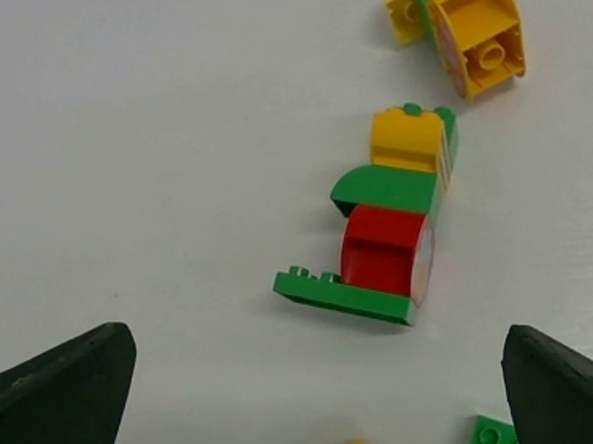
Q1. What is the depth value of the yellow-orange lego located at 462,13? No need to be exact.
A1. 30 centimeters.

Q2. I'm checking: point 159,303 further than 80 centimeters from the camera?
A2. no

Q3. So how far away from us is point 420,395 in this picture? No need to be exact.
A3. Maybe 30 centimeters.

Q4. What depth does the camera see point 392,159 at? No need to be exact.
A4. Around 29 centimeters.

